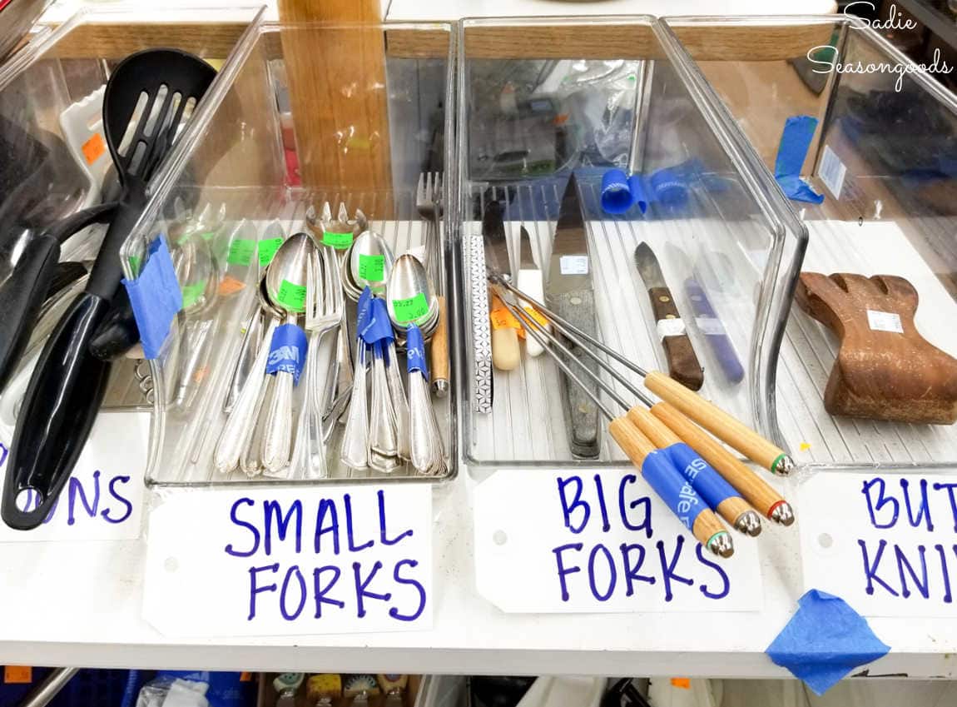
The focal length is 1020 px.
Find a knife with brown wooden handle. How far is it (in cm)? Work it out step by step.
Position in the image: (669, 322)
Endpoints: (640, 243), (694, 389)
Size in the image = sqrt((694 - 640)^2 + (389 - 243)^2) = 156 px
Actual size: about 10.5 cm
Depth = focal length * actual size / size in the image = 1020 * 10.5 / 156 = 68.7 cm
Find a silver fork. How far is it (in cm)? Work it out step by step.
Position in the image: (317, 330)
Endpoints: (311, 477), (324, 247)
Size in the image = sqrt((324 - 311)^2 + (477 - 247)^2) = 230 px
Actual size: about 15.2 cm
Depth = focal length * actual size / size in the image = 1020 * 15.2 / 230 = 67.4 cm
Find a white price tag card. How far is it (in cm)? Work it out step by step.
Position in the image: (290, 561)
Endpoints: (146, 567), (431, 553)
Size in the image = sqrt((431 - 146)^2 + (567 - 553)^2) = 285 px
Actual size: about 15.7 cm
Depth = focal length * actual size / size in the image = 1020 * 15.7 / 285 = 56.2 cm
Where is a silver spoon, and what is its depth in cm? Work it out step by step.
Position in the image: (291, 306)
Endpoints: (274, 472), (295, 235)
Size in the image = sqrt((295 - 274)^2 + (472 - 235)^2) = 238 px
Actual size: about 16.1 cm
Depth = focal length * actual size / size in the image = 1020 * 16.1 / 238 = 69.0 cm
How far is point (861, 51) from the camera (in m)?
0.843
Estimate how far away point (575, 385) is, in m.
0.640
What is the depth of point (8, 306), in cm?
61.9
